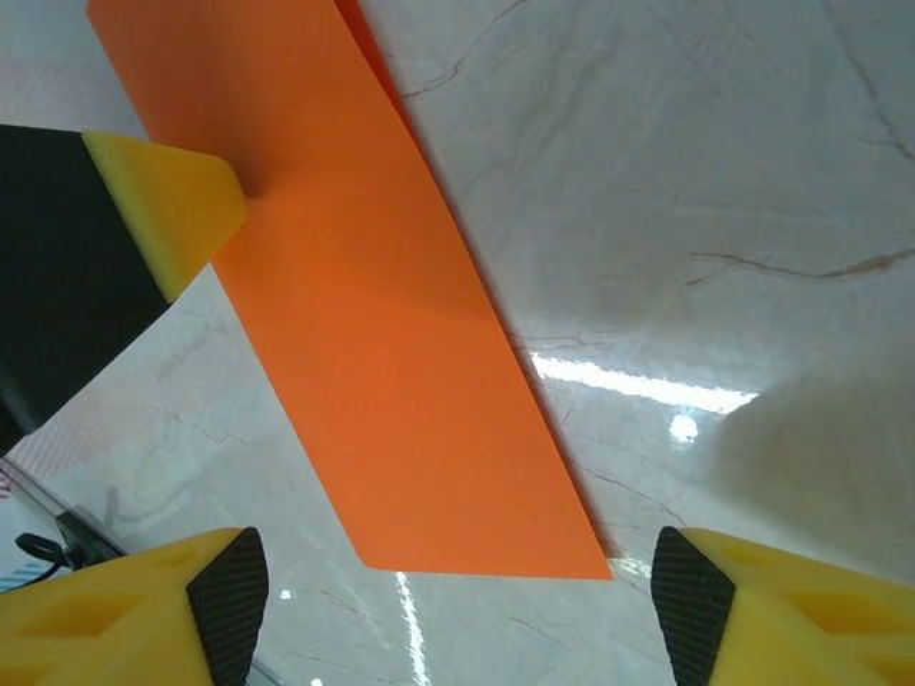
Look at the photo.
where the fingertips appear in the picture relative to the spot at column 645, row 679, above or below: Above.
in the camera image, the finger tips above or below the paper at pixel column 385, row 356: Below.
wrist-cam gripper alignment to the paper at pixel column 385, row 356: Left 0.018 meters, then up 0.006 meters.
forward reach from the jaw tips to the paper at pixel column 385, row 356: 0.060 meters.
